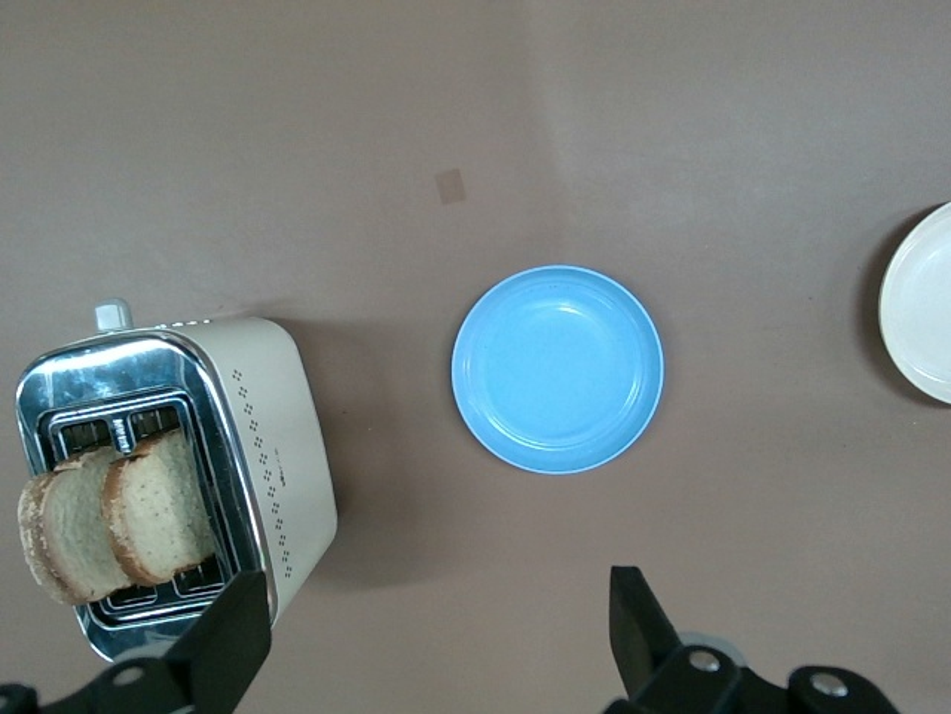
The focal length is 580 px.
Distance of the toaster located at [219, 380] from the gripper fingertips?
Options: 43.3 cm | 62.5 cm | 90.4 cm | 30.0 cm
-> 30.0 cm
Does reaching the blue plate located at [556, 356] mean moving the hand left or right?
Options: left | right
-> right
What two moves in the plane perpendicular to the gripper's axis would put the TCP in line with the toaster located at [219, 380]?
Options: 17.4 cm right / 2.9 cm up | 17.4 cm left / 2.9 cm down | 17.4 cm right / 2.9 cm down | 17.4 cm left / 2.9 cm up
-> 17.4 cm left / 2.9 cm up
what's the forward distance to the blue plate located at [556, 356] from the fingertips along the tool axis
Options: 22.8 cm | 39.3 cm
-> 39.3 cm
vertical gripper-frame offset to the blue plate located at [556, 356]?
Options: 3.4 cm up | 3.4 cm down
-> 3.4 cm up
